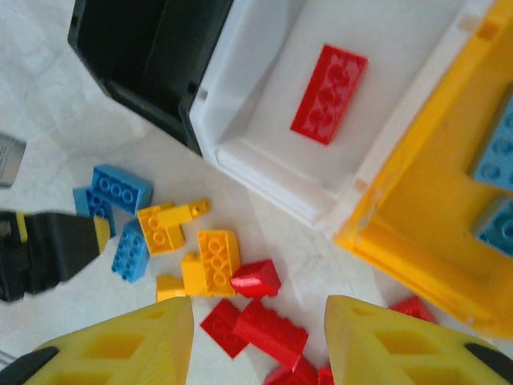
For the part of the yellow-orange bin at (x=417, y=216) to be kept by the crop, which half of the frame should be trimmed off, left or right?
left
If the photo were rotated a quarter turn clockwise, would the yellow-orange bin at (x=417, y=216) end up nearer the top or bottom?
bottom
